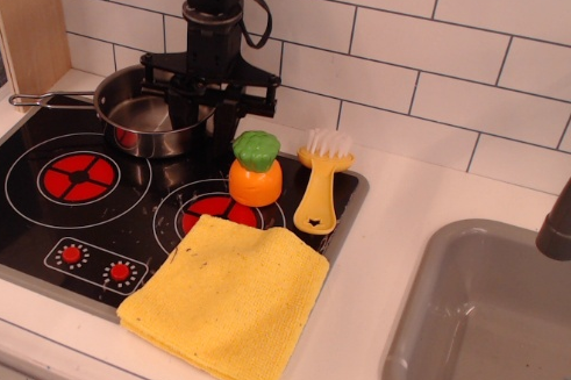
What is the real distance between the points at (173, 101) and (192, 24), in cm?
6.6
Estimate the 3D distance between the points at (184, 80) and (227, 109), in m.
0.04
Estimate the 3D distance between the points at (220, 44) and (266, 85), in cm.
4.4
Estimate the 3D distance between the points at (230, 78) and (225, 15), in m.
0.05
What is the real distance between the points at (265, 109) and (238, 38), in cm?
5.5
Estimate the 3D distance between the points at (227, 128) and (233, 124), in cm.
0.6
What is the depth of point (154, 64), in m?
0.51
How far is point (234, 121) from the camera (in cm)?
51.1
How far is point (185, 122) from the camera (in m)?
0.53
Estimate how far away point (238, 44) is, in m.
0.52
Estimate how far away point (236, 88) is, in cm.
50.7
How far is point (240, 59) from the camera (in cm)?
51.5
